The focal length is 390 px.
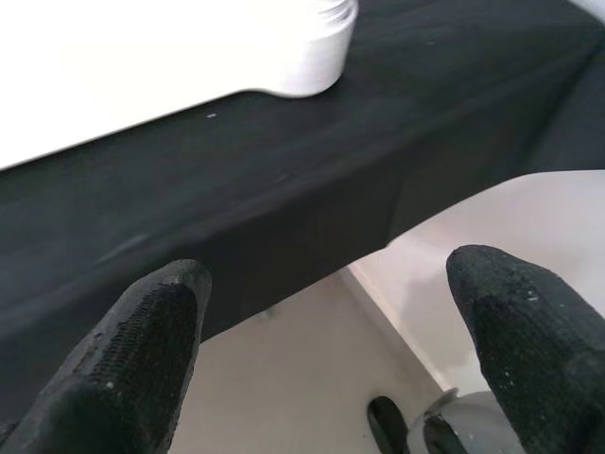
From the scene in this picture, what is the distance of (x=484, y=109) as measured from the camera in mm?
235

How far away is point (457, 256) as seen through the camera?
0.099 meters

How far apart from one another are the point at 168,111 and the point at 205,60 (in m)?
0.031

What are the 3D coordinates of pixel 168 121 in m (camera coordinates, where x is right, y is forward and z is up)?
(-0.070, 0.198, 0.055)

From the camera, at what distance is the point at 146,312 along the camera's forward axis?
0.073 meters

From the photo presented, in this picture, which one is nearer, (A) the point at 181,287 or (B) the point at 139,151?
(A) the point at 181,287

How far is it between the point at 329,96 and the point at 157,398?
191 millimetres

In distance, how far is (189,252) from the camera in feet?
0.558

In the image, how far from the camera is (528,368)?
69 mm

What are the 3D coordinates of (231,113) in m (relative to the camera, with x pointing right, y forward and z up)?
(-0.040, 0.205, 0.062)

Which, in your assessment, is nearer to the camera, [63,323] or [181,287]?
[181,287]

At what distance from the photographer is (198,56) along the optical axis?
188 mm

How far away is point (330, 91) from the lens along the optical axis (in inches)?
8.79

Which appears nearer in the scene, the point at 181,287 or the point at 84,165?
the point at 181,287

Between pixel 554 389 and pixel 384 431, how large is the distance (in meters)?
0.829

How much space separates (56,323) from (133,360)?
0.370ft

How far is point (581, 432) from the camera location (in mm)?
59

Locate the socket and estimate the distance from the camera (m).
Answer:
(318,47), 0.202 m
